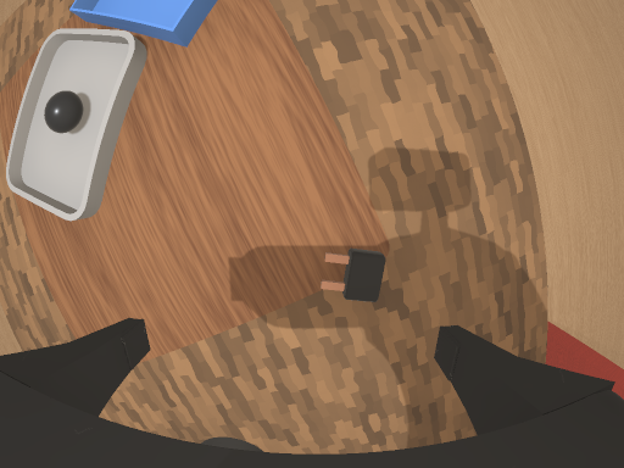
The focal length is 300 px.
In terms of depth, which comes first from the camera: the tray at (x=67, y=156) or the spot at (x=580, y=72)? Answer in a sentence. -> In the comparison between the tray at (x=67, y=156) and the spot at (x=580, y=72), the closer to the camera is the tray at (x=67, y=156).
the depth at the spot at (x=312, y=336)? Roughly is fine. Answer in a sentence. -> The spot at (x=312, y=336) appears at a camera distance of 250 mm.
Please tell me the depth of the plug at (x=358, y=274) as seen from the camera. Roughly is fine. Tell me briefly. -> The plug at (x=358, y=274) sits 219 mm from the camera.
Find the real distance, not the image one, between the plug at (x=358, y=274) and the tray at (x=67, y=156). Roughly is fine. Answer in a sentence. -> The plug at (x=358, y=274) and the tray at (x=67, y=156) sit about 291 mm from each other.
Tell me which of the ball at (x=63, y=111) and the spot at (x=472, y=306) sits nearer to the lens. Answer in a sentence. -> In this photo, of the ball at (x=63, y=111) and the spot at (x=472, y=306), the one closer to the camera is the ball at (x=63, y=111).
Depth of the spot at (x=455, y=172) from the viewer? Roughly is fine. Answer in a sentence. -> The range from the camera to the spot at (x=455, y=172) is 230 mm.
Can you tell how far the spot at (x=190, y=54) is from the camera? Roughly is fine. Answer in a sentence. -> The camera sees the spot at (x=190, y=54) at a depth of 209 mm.
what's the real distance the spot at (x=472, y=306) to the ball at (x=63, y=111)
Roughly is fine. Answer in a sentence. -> The distance of the spot at (x=472, y=306) from the ball at (x=63, y=111) is about 408 mm.
